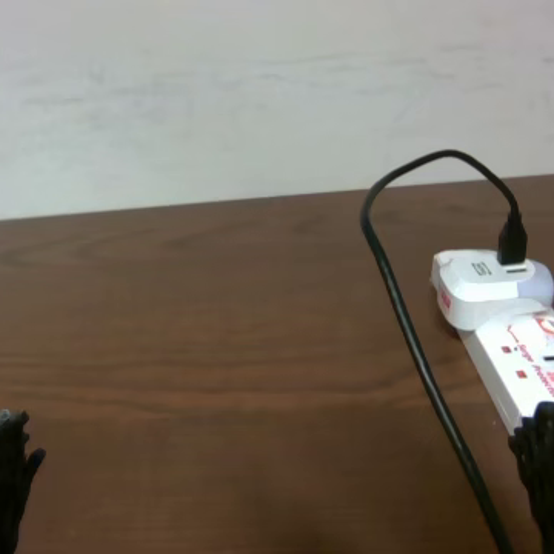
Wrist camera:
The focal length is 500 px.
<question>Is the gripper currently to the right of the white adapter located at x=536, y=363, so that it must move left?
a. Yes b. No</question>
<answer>b</answer>
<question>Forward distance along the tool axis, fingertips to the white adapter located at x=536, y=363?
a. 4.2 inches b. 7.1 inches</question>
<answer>b</answer>
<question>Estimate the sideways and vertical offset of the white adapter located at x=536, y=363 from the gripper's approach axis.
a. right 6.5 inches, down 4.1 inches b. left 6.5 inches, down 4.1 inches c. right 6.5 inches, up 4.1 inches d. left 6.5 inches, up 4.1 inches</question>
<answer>a</answer>
